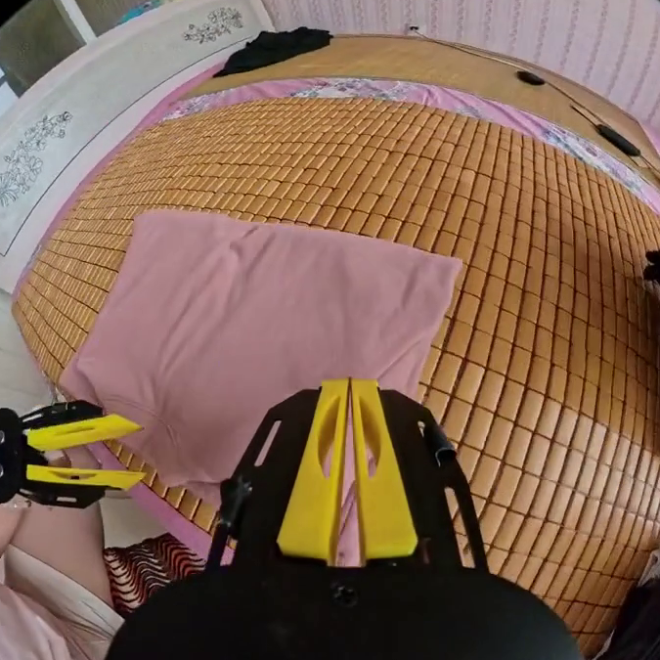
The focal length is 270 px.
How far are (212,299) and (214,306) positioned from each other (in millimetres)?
10

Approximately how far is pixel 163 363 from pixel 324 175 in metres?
0.34

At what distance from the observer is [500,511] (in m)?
0.17

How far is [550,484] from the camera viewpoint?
6.81 inches

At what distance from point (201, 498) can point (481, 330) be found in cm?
33.2

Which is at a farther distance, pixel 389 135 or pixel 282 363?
pixel 389 135

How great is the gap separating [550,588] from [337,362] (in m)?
0.32

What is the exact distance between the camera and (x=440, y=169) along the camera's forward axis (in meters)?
0.35

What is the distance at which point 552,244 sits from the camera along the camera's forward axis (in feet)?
0.91

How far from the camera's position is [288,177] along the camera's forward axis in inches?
15.85

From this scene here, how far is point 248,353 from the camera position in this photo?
10.71 inches

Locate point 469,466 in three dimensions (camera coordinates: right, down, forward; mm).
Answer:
(122, 115, 198)

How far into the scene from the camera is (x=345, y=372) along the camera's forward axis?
9.66 inches

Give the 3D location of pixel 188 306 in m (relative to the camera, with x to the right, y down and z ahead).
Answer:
(-0.170, -0.033, 0.309)

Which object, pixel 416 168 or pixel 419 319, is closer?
pixel 419 319

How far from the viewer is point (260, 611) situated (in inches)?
1.27

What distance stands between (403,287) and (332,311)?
0.07 metres

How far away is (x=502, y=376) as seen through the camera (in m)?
0.22

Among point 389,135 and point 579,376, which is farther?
point 389,135

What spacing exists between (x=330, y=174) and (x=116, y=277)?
381 mm

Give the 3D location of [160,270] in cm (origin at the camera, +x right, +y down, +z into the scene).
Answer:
(-23.6, -9.1, 34.6)
